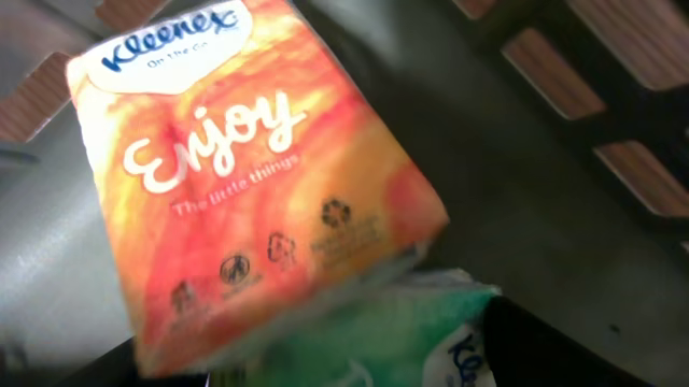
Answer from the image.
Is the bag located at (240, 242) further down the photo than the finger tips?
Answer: No.
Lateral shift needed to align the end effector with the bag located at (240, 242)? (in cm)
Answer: 1.8 cm left.
